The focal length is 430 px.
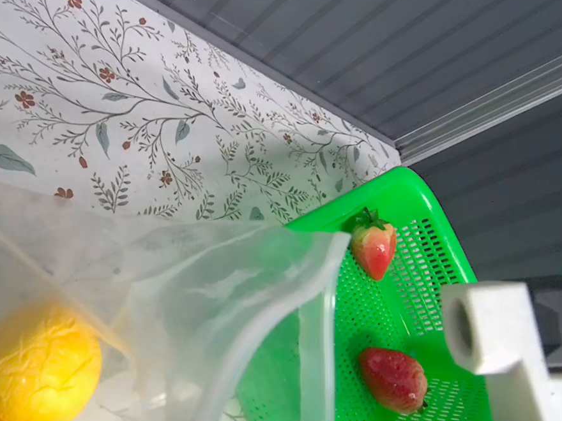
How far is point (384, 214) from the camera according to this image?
23.56 inches

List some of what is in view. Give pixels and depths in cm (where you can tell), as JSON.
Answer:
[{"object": "clear zip-top bag", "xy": [220, 289]}, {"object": "green basket", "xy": [423, 210], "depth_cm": 58.6}]

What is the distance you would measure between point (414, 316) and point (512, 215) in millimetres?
261

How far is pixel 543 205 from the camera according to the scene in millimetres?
742

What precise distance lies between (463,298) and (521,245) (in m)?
0.629

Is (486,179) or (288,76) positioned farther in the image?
(486,179)

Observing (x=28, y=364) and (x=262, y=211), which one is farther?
(x=262, y=211)

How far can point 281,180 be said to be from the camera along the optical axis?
0.537 m

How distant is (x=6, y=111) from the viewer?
0.962ft

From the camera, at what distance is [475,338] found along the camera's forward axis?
0.177 meters

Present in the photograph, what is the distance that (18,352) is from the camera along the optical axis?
0.564ft

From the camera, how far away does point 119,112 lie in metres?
0.378

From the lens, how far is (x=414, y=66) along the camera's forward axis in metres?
0.700

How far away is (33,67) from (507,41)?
0.631 meters

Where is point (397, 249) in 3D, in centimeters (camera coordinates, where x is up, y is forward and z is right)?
(-4.9, 61.3, 14.3)

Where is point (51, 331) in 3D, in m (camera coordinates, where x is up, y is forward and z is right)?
(-0.053, 0.182, -0.108)

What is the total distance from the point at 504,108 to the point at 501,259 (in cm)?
22.7

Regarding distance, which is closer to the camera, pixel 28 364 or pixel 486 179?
pixel 28 364
